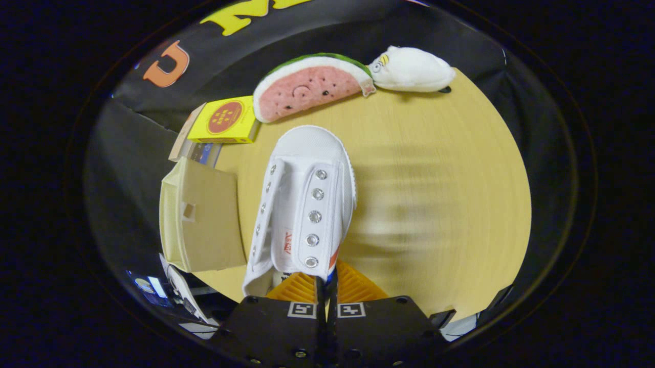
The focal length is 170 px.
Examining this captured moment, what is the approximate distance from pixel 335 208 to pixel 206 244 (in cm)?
30.1

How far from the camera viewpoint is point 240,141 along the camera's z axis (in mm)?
394

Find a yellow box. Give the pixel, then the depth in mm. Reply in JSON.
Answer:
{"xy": [224, 120], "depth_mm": 377}

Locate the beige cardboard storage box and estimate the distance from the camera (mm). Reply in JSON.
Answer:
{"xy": [202, 220], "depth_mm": 246}

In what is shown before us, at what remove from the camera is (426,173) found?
9.55 inches

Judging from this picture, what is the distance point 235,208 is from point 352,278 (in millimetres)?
348

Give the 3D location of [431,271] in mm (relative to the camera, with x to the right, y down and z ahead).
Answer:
(159, 155, 193)

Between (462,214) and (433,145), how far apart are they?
0.150m

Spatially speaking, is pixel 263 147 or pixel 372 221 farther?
pixel 263 147

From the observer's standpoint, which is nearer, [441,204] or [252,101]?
[441,204]

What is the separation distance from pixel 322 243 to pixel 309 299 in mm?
48

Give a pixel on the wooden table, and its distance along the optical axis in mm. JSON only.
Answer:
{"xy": [435, 194], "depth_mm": 229}

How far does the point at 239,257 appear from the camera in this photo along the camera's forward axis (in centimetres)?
30.1

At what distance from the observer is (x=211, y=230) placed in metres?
0.259

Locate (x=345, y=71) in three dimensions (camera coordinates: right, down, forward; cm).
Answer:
(2.6, -26.3, 24.8)

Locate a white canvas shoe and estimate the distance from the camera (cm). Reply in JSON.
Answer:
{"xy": [302, 204], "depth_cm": 11.8}

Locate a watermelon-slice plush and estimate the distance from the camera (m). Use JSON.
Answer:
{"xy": [306, 89], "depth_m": 0.281}

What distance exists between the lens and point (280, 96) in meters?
0.289

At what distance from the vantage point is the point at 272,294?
0.077m

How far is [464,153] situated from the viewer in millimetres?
224

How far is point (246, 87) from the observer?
1.594 ft

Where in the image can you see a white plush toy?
(414, 69)

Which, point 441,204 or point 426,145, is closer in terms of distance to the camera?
point 441,204
